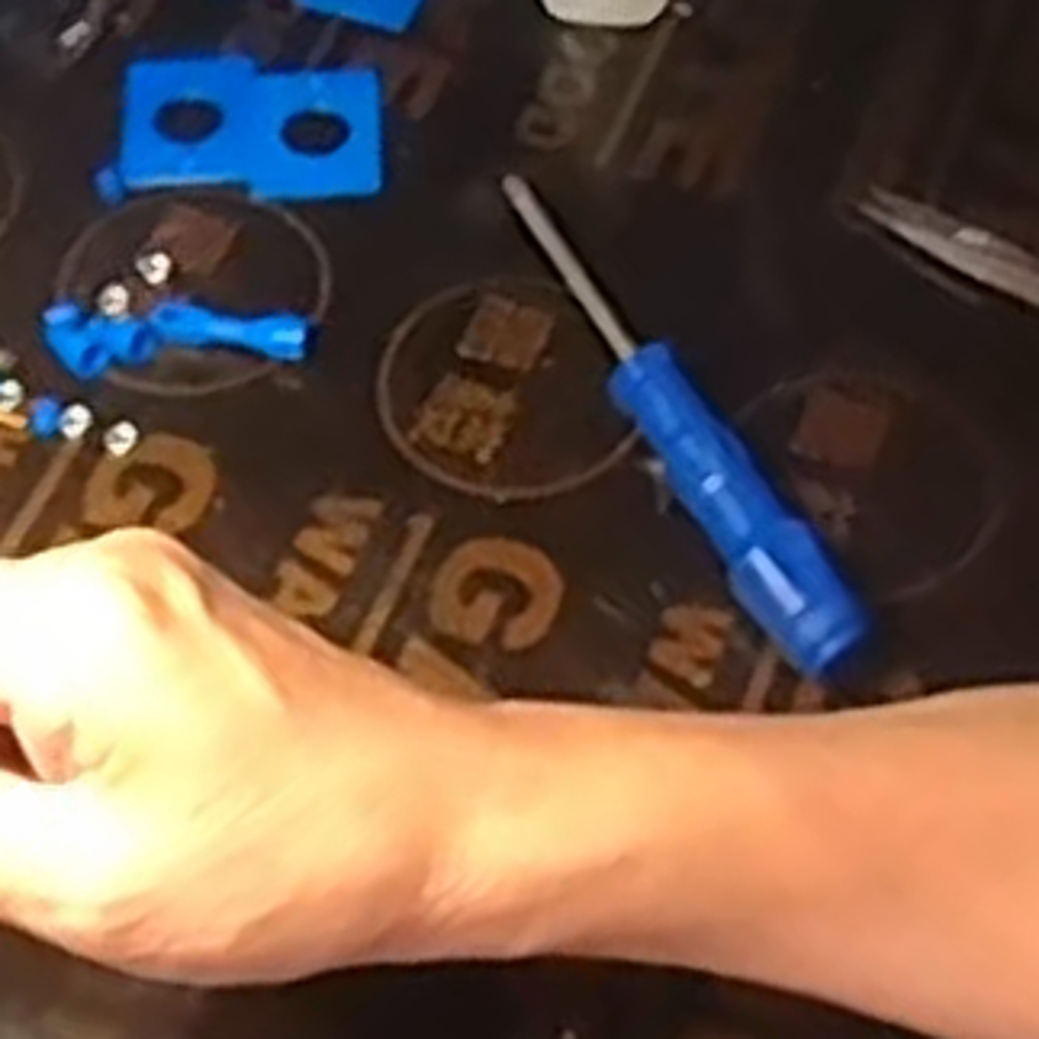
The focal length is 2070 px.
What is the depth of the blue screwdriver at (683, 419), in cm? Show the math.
Edges: (511, 174), (841, 680)
Physical span across the view ≈ 13.6 cm
Span in the image = √((841 − 511)² + (680 − 174)²) = 604 px
Depth = focal length × physical span / span in the image = 2070 × 13.6 / 604 = 46.6 cm
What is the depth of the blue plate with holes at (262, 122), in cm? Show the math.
Edges: (119, 122), (385, 139)
Physical span across the view ≈ 6.7 cm
Span in the image = √((385 − 119)² + (139 − 122)²) = 267 px
Depth = focal length × physical span / span in the image = 2070 × 6.7 / 267 = 51.9 cm
